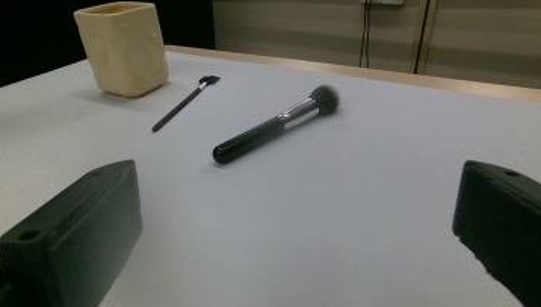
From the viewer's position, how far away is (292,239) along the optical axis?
22.2cm

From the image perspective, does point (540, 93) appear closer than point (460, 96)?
No

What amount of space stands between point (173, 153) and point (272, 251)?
156 mm

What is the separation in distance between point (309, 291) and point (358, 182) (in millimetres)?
109

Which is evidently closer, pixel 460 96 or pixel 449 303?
pixel 449 303

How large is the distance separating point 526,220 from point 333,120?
0.293 meters

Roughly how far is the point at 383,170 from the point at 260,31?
1.541 meters

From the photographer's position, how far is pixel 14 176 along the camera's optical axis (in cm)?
29.9

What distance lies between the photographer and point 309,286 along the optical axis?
19.2 centimetres

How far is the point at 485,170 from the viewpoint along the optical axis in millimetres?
85

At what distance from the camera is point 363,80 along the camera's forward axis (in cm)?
44.7

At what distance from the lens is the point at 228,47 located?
181.2cm

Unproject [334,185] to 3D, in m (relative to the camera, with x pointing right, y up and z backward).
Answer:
(0.052, -0.026, -0.267)

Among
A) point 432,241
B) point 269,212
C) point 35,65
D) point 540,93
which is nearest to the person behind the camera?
point 432,241

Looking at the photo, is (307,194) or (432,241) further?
(307,194)

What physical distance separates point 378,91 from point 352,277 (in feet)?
0.926

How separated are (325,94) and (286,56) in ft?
4.552

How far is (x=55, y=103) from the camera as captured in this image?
1.431 feet

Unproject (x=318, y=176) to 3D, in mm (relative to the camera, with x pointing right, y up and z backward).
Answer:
(40, -19, -278)

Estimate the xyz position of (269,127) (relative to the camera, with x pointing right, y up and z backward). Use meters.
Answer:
(-0.001, 0.025, -0.322)

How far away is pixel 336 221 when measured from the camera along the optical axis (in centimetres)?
23.4

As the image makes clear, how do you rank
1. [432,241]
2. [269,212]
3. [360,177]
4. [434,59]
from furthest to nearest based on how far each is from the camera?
1. [434,59]
2. [360,177]
3. [269,212]
4. [432,241]

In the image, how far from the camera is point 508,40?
4.074ft
